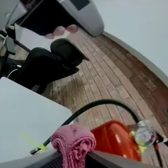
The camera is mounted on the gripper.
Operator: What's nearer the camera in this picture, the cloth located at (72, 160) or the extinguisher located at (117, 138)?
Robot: The cloth.
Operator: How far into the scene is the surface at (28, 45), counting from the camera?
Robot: Approximately 2220 mm.
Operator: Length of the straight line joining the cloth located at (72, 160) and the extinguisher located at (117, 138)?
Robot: Approximately 100 mm.
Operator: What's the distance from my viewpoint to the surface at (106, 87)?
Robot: Approximately 758 mm.
